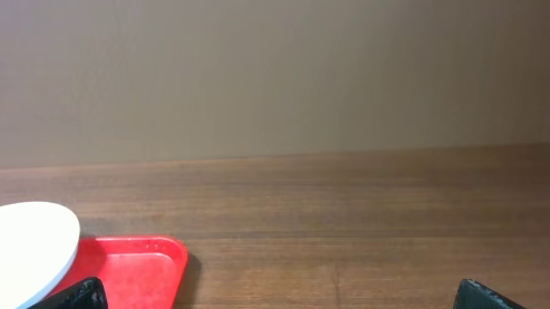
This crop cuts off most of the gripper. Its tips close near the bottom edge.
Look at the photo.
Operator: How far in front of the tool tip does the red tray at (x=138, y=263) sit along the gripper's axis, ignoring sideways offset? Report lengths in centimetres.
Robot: 23.2 cm
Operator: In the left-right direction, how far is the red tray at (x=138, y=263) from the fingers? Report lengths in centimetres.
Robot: left: 15.2 cm
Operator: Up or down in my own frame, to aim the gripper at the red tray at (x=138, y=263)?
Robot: down
